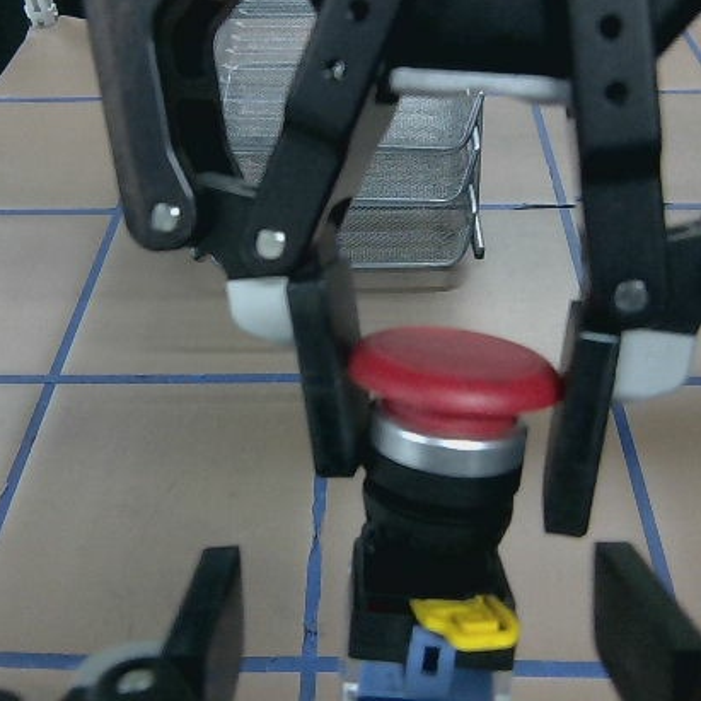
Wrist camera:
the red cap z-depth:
5 in.
